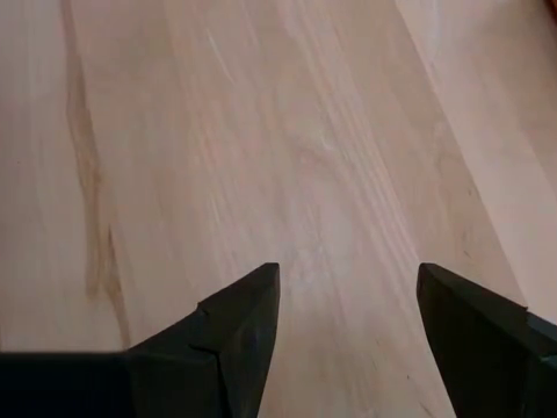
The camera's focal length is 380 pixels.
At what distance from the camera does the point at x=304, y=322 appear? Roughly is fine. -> 17 cm
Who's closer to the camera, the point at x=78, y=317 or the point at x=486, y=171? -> the point at x=78, y=317
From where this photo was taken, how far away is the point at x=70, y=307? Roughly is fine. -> 17 cm
